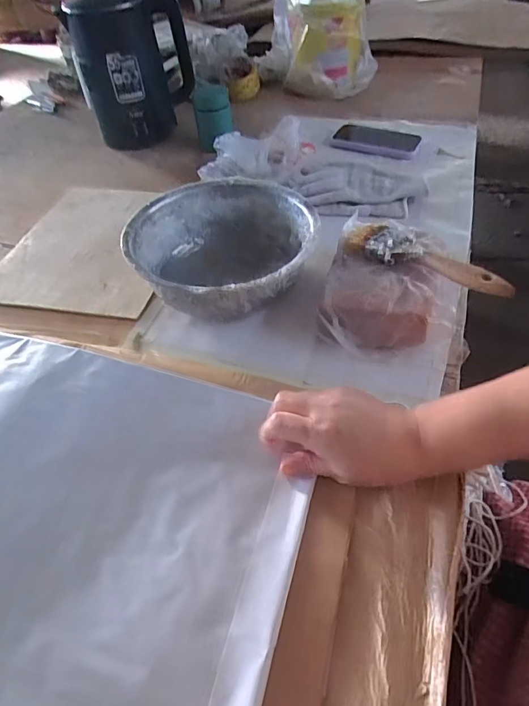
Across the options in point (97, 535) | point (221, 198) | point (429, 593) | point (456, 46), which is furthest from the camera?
point (456, 46)

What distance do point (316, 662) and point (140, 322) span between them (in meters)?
0.38

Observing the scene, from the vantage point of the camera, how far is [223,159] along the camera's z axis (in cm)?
72.1

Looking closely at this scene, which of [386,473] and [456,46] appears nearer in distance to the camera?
[386,473]

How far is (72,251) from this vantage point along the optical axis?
24.33 inches

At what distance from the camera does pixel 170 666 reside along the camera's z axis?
282mm

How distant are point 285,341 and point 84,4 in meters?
0.69

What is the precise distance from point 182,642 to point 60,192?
72.2 centimetres

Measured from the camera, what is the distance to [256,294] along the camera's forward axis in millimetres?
458

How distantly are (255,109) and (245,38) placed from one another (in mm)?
262

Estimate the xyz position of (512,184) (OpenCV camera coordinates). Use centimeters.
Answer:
(106.9, -72.7, 190.2)

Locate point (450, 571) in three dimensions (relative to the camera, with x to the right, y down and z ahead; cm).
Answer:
(13.0, 15.3, 30.9)

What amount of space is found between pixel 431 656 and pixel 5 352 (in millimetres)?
452

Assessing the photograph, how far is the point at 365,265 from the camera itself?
0.47 m

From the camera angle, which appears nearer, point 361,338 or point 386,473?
point 386,473

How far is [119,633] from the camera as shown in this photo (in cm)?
29.6

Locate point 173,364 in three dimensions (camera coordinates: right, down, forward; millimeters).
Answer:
(-96, 12, 465)

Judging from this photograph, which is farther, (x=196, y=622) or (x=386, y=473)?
(x=386, y=473)

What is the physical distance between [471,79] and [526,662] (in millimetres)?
1074

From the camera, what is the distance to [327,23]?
0.86 m

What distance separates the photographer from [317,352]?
46.3 centimetres

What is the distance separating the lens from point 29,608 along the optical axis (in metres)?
0.30

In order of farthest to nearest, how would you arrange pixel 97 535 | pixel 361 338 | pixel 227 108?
pixel 227 108 > pixel 361 338 > pixel 97 535
